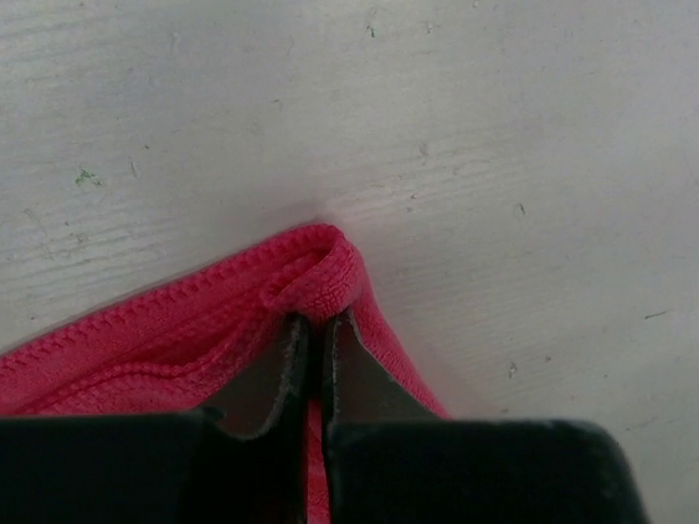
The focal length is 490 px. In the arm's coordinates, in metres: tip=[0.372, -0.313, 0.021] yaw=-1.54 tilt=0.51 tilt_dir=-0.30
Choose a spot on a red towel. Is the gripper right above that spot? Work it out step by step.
Red towel: pixel (163, 349)
Spot straight below the gripper: (321, 296)
Gap right in the image ≈ -0.048 m
Gap up in the image ≈ -0.011 m
Image right, in the arm's axes = (cos(yaw), sin(yaw)) = (cos(-1.54), sin(-1.54)) = (0.031, -1.000)
Image up, in the arm's axes = (-sin(yaw), cos(yaw)) = (1.000, 0.031)
Move = gap right · image right + gap up · image up = -0.048 · (0.031, -1.000) + (-0.011) · (1.000, 0.031) = (-0.012, 0.048) m
Goal = tip + move = (0.372, -0.313) + (-0.012, 0.048) = (0.360, -0.265) m
Length of the move = √((-0.012)² + 0.048²) = 0.049 m
Lined up (within 0.02 m)? 0.049 ≥ 0.02, so no
